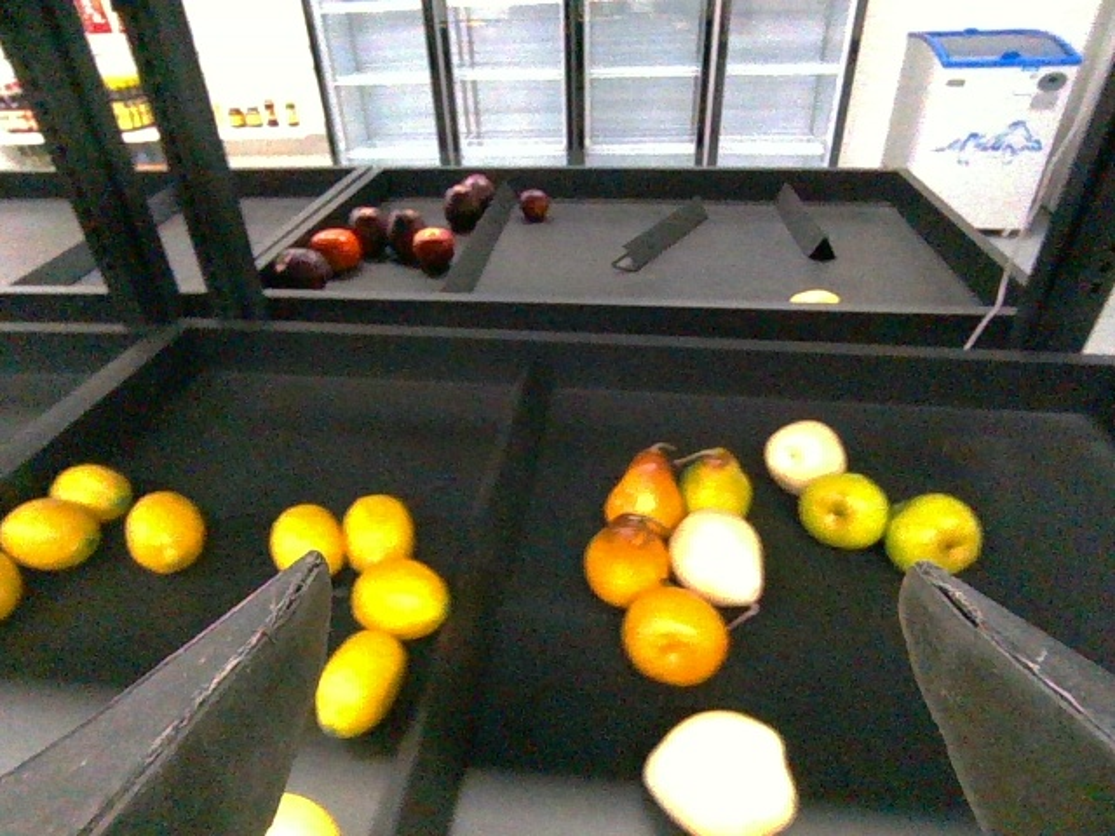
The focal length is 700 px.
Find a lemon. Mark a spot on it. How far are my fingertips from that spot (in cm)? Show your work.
Where the fingertips would meet: at (612, 582), depth ≈ 10.0 cm
Lemon: at (47, 535), depth ≈ 66.4 cm
Forward = object depth - fingertip depth = 66.4 - 10.0 = 56.4 cm
Right of the fingertips ≈ -50.1 cm
Down from the fingertips ≈ 8.3 cm
Straight-line distance = √(forward² + right² + down²) = √(56.4² + (-50.1)² + 8.3²) = 75.9 cm
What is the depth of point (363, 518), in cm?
65.9
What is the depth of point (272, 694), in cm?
8.2
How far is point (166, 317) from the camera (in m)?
1.020
